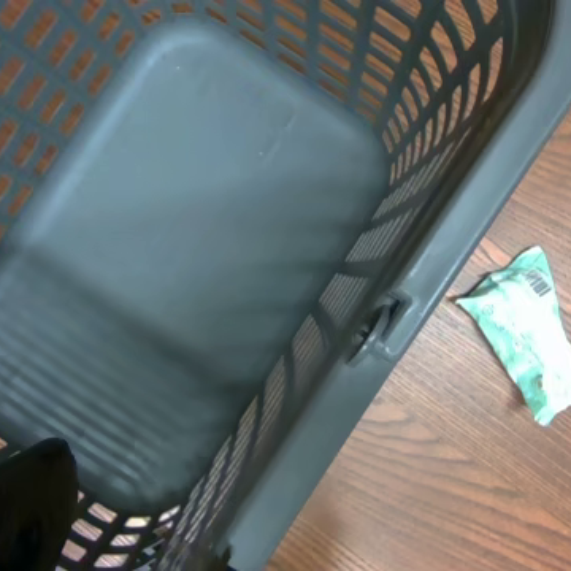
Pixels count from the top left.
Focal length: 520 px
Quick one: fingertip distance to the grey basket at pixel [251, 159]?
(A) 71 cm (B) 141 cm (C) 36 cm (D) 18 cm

(C) 36 cm

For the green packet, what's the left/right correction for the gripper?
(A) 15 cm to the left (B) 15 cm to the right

(B) 15 cm to the right

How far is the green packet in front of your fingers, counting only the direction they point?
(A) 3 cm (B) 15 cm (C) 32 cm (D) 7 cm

(C) 32 cm

